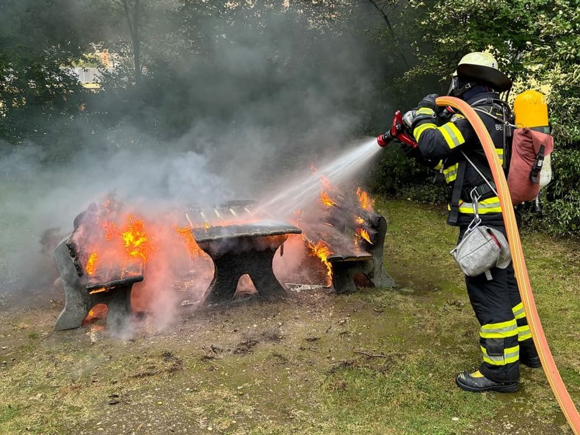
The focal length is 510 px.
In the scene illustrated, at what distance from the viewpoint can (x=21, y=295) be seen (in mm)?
5127

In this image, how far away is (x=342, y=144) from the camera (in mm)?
10065

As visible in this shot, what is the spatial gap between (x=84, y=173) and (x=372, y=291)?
20.3 feet

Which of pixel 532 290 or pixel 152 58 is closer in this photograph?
pixel 532 290

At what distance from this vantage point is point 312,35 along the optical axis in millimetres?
9764

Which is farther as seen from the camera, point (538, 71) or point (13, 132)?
point (13, 132)

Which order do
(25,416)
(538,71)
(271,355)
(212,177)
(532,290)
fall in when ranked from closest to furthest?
1. (25,416)
2. (271,355)
3. (532,290)
4. (538,71)
5. (212,177)

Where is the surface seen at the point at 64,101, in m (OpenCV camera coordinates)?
(-4.34, -2.24, 10.04)

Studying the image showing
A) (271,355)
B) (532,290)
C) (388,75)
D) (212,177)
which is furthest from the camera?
(388,75)

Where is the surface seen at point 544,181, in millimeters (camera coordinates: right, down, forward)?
(1632, -231, 3172)

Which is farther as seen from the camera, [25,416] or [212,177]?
[212,177]

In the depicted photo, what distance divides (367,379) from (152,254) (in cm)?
264

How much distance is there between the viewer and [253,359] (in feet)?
12.4

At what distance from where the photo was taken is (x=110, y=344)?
13.3 feet

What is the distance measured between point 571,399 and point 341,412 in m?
1.50

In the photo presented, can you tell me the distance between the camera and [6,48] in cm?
946

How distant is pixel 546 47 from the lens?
5897mm

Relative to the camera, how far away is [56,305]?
4886mm

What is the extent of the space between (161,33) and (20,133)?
3.30 m

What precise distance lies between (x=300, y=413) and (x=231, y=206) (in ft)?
10.2

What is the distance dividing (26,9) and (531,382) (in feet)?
31.7

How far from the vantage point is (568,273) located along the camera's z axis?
538cm

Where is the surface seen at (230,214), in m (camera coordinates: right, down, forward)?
(-0.62, -0.03, 5.36)
